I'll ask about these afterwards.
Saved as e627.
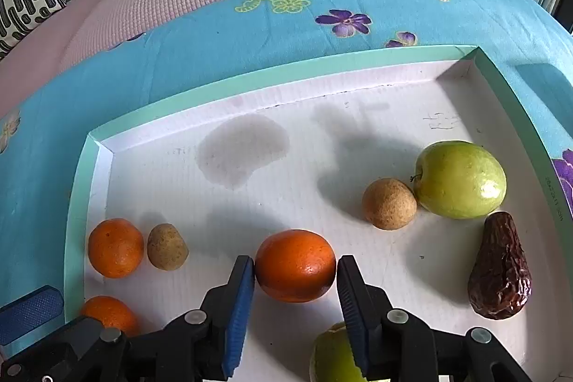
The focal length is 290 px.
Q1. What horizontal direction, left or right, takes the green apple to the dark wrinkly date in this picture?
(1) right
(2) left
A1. 1

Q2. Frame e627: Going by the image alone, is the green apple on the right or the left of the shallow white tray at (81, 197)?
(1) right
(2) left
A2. 1

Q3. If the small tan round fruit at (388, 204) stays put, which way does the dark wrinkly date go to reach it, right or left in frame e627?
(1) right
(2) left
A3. 2

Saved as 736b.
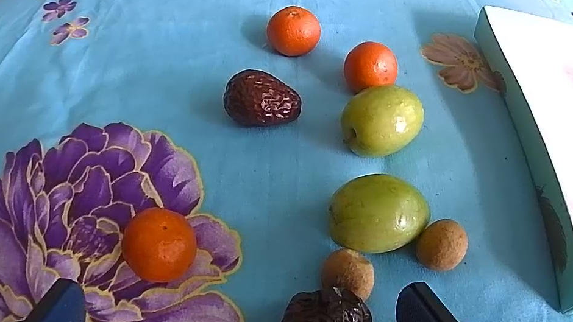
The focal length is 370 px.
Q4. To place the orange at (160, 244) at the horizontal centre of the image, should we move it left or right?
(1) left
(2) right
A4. 2

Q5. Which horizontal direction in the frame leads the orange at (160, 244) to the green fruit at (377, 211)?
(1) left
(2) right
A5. 2

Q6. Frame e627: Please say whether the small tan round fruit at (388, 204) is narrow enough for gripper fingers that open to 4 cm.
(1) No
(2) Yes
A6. 2

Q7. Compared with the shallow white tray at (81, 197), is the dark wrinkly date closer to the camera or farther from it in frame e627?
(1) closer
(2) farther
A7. 1

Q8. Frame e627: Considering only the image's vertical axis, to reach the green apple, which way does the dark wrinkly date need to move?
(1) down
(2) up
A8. 1

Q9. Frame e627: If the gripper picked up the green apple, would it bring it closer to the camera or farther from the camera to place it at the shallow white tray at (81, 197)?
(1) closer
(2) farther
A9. 2

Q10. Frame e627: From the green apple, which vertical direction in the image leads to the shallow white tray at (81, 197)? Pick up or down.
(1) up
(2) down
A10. 1

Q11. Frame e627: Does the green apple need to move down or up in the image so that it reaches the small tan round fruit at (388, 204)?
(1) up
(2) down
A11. 1

